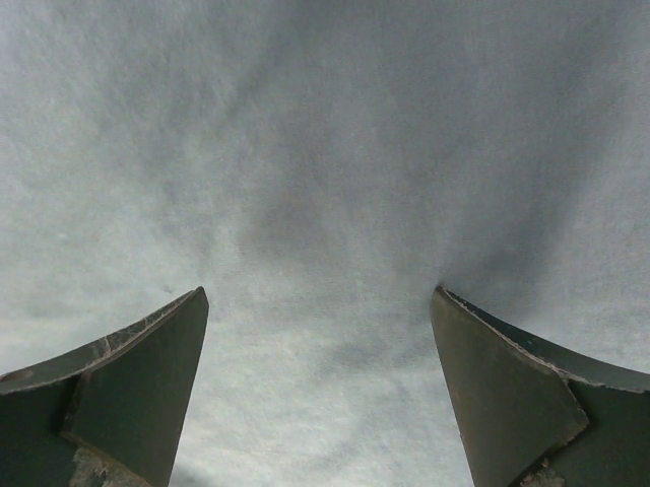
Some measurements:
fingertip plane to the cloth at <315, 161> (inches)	1.5
